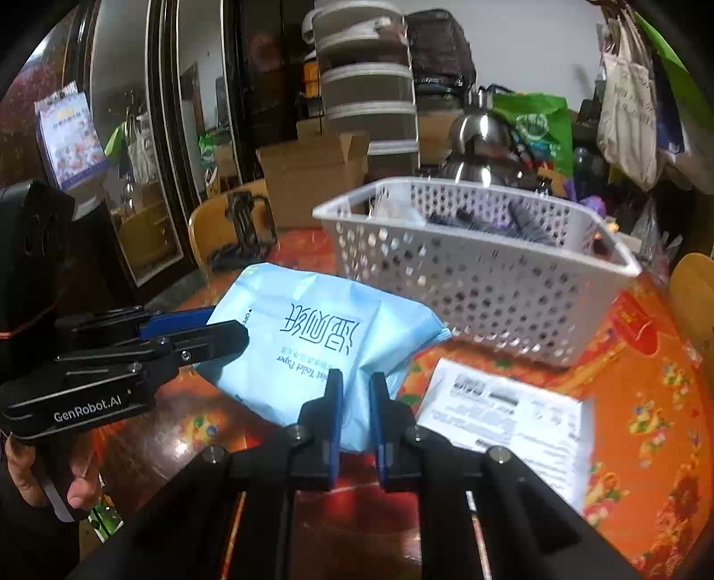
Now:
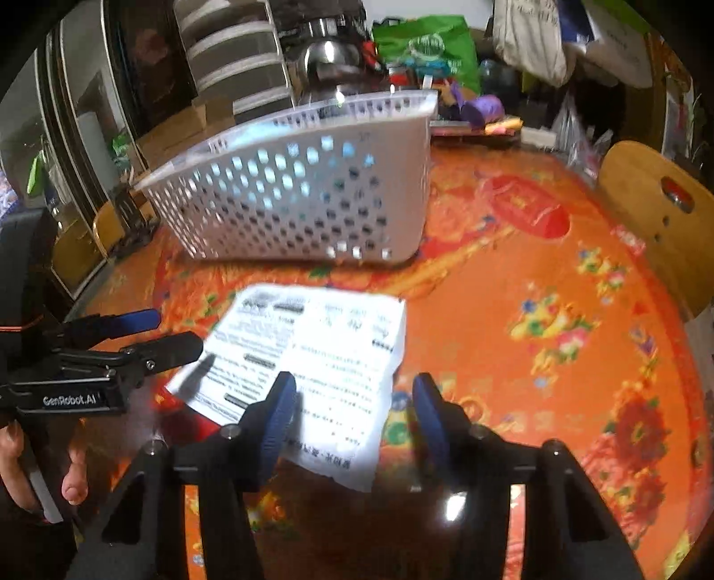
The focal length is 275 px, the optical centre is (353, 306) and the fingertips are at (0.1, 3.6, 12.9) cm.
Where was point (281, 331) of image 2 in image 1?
[505, 420]
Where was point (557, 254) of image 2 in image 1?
[652, 367]
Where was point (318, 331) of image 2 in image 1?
[533, 423]
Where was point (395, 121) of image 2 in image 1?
[613, 272]
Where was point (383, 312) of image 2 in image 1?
[572, 412]
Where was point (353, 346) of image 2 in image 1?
[559, 437]
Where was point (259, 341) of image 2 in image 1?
[486, 428]
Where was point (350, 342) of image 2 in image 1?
[556, 434]
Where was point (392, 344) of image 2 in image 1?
[579, 436]
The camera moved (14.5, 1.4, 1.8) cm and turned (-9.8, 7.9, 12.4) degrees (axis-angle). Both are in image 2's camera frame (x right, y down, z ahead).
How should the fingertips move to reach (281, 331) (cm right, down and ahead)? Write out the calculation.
Same point in image 1: (505, 420)
Lens distortion: too large to triangulate
Estimated depth ≈ 17.4 cm
Right of the camera = (x - centre x) × depth / focal length = (281 - 353) × 17.4 / 275 = -4.6 cm
Down from the camera = (y - centre y) × depth / focal length = (331 - 306) × 17.4 / 275 = 1.6 cm
From the fingertips = (right, down, depth) - fingertips = (-4.6, 1.6, 17.4) - (0.1, 3.6, 12.9) = (-4.7, -2.0, 4.5) cm
Between the fingers? no
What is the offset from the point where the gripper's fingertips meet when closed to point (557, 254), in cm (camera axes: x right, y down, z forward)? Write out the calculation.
Same point in image 1: (652, 367)
Lens distortion: too large to triangulate
Estimated depth ≈ 20.3 cm
Right of the camera ≈ 19.2 cm
Down from the camera ≈ -5.0 cm
From the fingertips = (right, down, depth) - fingertips = (19.2, -5.0, 20.3) - (0.1, 3.6, 12.9) = (19.1, -8.6, 7.4) cm
Between the fingers? no
